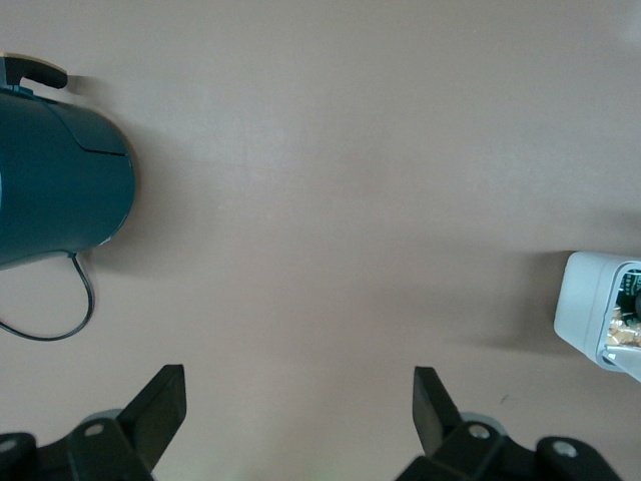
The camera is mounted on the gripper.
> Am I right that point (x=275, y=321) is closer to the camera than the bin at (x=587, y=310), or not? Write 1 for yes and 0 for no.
0
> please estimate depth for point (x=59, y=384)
68.4 cm
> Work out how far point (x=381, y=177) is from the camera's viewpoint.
60.8 cm
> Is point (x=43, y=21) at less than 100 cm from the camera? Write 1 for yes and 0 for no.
1
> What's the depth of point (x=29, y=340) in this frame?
67.3 cm
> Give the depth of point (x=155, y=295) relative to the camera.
65.1 cm
